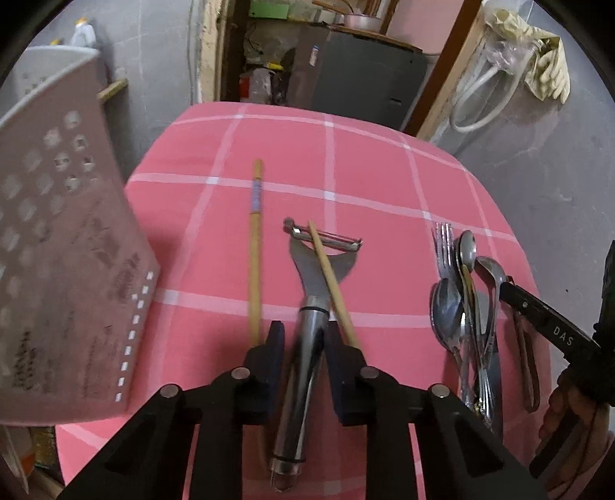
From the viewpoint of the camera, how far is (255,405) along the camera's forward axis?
0.206ft

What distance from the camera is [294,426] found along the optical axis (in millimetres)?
100

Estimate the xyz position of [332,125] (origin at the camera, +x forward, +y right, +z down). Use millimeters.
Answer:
(235, 32, -163)

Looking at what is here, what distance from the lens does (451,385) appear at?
0.134m

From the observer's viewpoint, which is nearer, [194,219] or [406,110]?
[194,219]

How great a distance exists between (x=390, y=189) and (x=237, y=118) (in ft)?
0.602

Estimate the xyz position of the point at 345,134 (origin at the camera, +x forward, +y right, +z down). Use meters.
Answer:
(0.233, 0.046, -0.151)

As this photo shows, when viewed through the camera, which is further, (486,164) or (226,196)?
(486,164)

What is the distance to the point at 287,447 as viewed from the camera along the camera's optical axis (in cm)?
9.3

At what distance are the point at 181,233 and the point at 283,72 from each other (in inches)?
63.77

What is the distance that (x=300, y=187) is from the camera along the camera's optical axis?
0.635 feet

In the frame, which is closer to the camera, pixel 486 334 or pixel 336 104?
pixel 486 334

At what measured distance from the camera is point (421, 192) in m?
0.222

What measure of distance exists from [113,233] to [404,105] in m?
1.218

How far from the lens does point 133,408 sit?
93 millimetres

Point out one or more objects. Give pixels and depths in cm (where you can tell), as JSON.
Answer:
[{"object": "big peeler", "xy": [307, 308], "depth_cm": 13.5}, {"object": "white holder", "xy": [65, 246]}, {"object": "pink cloth", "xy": [368, 172], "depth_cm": 21.6}]

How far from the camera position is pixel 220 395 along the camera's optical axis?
2.45 inches

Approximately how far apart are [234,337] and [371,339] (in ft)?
0.280
